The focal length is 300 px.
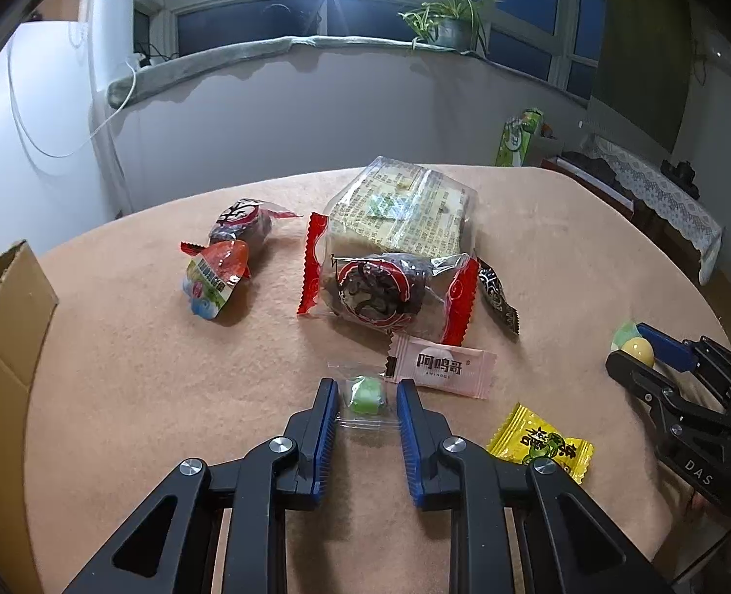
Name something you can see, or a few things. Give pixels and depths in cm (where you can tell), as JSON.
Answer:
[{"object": "cardboard box", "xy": [8, 328]}, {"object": "large cracker pack", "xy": [403, 211], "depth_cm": 17.3}, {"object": "red-ended dark cake pack", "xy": [383, 292], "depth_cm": 12.4}, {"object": "black wrapper", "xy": [498, 299], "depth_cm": 15.3}, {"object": "yellow candy packet", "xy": [539, 443], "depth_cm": 9.9}, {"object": "pink sachet", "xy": [442, 367], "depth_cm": 12.6}]

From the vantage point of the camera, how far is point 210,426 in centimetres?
10.7

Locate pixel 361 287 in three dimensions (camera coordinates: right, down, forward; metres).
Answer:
(-0.002, -0.004, 0.128)

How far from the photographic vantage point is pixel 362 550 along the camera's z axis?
0.08 meters

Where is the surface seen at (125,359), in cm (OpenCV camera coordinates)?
(-13.4, 3.3, 12.5)

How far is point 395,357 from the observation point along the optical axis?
0.13m

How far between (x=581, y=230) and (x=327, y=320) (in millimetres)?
286

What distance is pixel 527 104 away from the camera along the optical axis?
716 millimetres

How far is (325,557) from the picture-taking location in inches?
2.91

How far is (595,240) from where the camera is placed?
246 mm

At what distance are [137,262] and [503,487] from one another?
260mm

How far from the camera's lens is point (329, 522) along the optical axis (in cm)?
8.4

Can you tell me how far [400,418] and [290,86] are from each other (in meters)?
0.68

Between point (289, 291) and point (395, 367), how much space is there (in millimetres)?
77

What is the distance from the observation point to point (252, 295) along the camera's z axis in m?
0.17

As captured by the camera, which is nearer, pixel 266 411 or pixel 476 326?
pixel 266 411

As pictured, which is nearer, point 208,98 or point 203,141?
point 208,98

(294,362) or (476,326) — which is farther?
(476,326)
